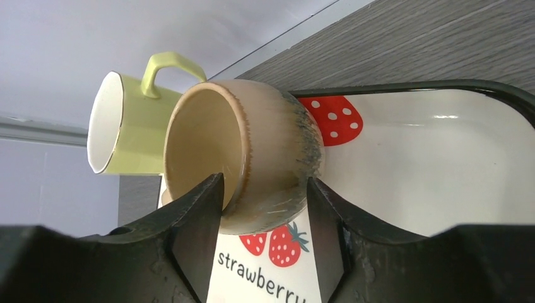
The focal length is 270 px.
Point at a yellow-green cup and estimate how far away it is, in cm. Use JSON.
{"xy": [134, 104], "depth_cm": 19.8}
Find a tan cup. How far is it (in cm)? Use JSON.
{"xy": [244, 130], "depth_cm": 13.6}
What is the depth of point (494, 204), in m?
0.13
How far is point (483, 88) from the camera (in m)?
0.13
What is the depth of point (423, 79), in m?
0.17
